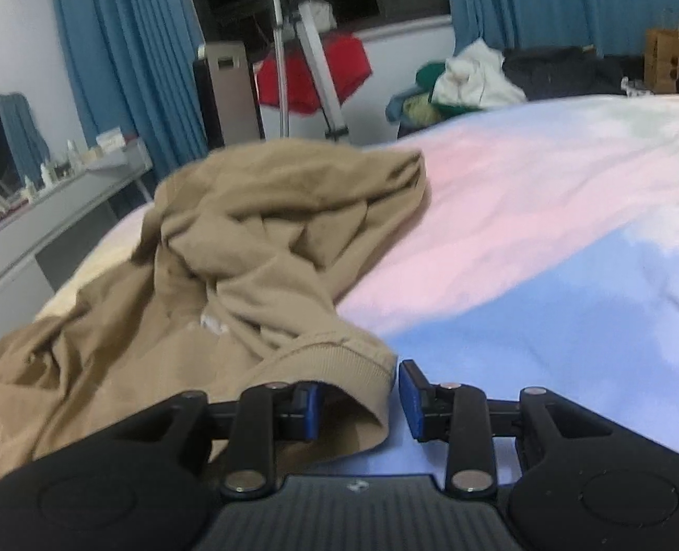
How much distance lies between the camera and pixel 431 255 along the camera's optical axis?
0.300m

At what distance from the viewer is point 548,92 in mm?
918

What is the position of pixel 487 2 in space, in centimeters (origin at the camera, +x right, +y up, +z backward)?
(55.8, 106.9, -115.0)

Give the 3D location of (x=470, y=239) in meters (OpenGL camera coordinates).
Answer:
(0.106, 0.030, -0.303)

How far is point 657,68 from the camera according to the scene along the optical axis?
950mm

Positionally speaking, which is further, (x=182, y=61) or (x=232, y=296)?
(x=182, y=61)

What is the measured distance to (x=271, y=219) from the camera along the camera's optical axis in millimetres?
292

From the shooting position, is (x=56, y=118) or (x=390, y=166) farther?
(x=56, y=118)

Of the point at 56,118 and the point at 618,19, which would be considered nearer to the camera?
the point at 618,19

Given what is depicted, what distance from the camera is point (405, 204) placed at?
327 millimetres

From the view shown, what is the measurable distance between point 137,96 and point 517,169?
1.836 metres

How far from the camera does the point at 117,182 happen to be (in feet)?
4.731

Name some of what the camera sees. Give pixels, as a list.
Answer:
- paper bag [677,58]

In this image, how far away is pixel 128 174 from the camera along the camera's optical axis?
1.508m

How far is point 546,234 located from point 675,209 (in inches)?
5.58

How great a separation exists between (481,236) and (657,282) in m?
0.147

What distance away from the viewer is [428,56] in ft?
4.581

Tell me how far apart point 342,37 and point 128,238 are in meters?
1.041
